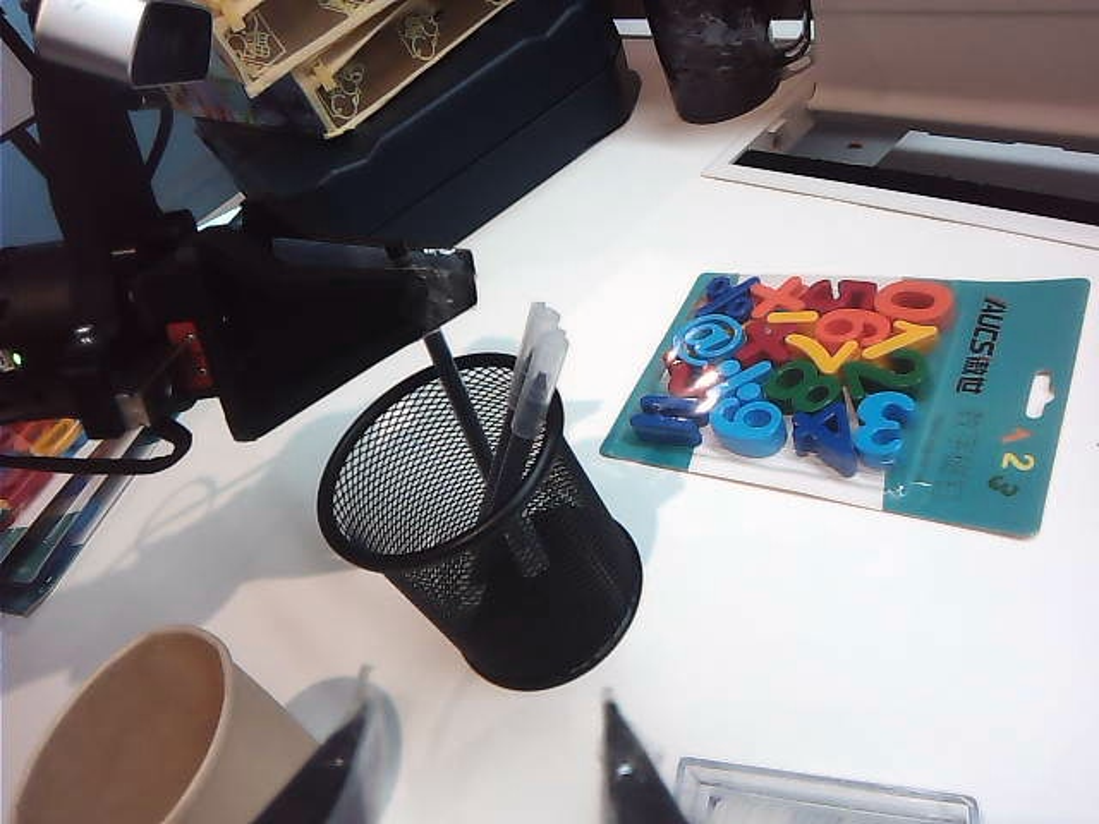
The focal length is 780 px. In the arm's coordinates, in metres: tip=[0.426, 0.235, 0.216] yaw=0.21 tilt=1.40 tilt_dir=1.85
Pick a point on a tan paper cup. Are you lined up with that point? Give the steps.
Tan paper cup: at (174, 739)
Spot straight below the gripper: below the picture
Gap right in the picture: about -0.182 m
Gap up in the picture: about 0.077 m
Picture right, in the arm's axes = (cos(yaw), sin(yaw)) = (cos(0.21), sin(0.21)) = (0.978, 0.208)
Picture up, in the arm's axes = (-sin(yaw), cos(yaw)) = (-0.208, 0.978)
Move = gap right * picture right + gap up * picture up = -0.182 * (0.978, 0.208) + 0.077 * (-0.208, 0.978) = (-0.194, 0.037) m
Target = tip + move = (0.426, 0.235) + (-0.194, 0.037) = (0.232, 0.272) m
Length of the move = sqrt((-0.194)^2 + 0.037^2) = 0.197 m
Lined up (within 0.02 m)? 0.197 >= 0.02, so no
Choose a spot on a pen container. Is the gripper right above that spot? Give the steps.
Pen container: at (528, 584)
Spot straight below the gripper: below the picture
Gap right in the picture: about -0.048 m
Gap up in the picture: about 0.107 m
Picture right, in the arm's axes = (cos(yaw), sin(yaw)) = (cos(0.21), sin(0.21)) = (0.978, 0.208)
Picture up, in the arm's axes = (-sin(yaw), cos(yaw)) = (-0.208, 0.978)
Move = gap right * picture right + gap up * picture up = -0.048 * (0.978, 0.208) + 0.107 * (-0.208, 0.978) = (-0.069, 0.095) m
Target = tip + move = (0.426, 0.235) + (-0.069, 0.095) = (0.357, 0.330) m
Length of the move = sqrt((-0.069)^2 + 0.095^2) = 0.117 m
Lined up (within 0.02 m)? 0.117 >= 0.02, so no
